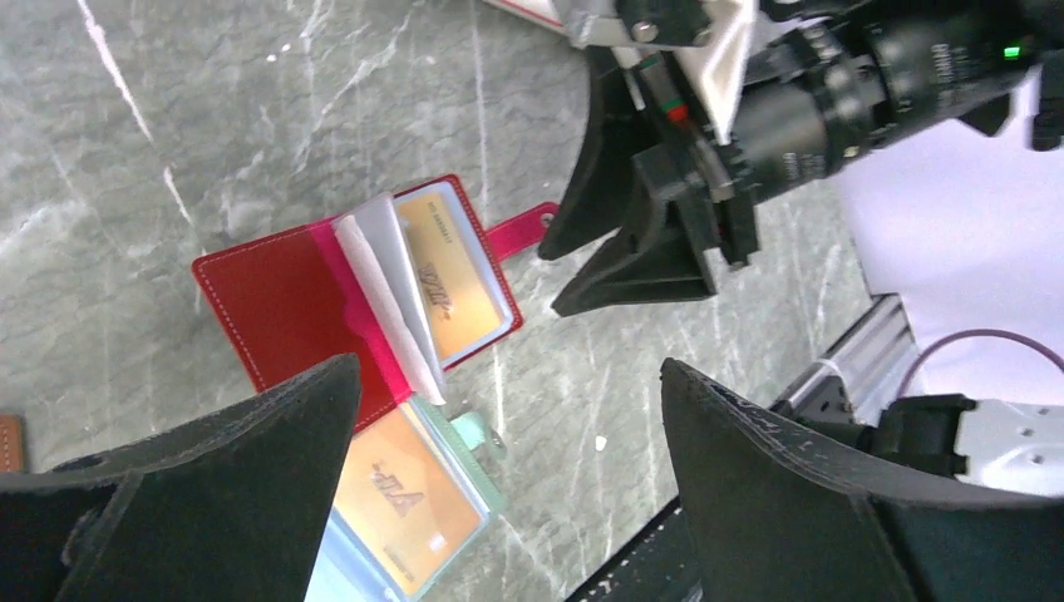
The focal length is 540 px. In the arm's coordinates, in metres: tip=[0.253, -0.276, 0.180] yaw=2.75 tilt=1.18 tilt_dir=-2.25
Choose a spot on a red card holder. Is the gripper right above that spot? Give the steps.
Red card holder: at (279, 282)
Where the gripper would land: (340, 389)
Gap right in the image: about -0.039 m
Gap up in the image: about 0.047 m
Image right, in the arm's axes = (cos(yaw), sin(yaw)) = (cos(2.75), sin(2.75)) = (-0.924, 0.382)
Image up, in the arm's axes = (-sin(yaw), cos(yaw)) = (-0.382, -0.924)
Move = gap right * image right + gap up * image up = -0.039 * (-0.924, 0.382) + 0.047 * (-0.382, -0.924) = (0.018, -0.058) m
New position = tip + move = (0.253, -0.276) + (0.018, -0.058) = (0.271, -0.334) m
Distance to move = sqrt(0.018^2 + (-0.058)^2) = 0.061 m
Lined up (within 0.02 m)? 0.061 >= 0.02, so no
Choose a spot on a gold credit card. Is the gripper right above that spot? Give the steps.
Gold credit card: at (456, 291)
Where the gripper would land: (340, 389)
Gap right in the image: about 0.053 m
Gap up in the image: about 0.055 m
Image right, in the arm's axes = (cos(yaw), sin(yaw)) = (cos(2.75), sin(2.75)) = (-0.924, 0.382)
Image up, in the arm's axes = (-sin(yaw), cos(yaw)) = (-0.382, -0.924)
Move = gap right * image right + gap up * image up = 0.053 * (-0.924, 0.382) + 0.055 * (-0.382, -0.924) = (-0.070, -0.031) m
New position = tip + move = (0.253, -0.276) + (-0.070, -0.031) = (0.183, -0.307) m
Distance to move = sqrt((-0.070)^2 + (-0.031)^2) = 0.077 m
Lined up (within 0.02 m)? 0.077 >= 0.02, so no
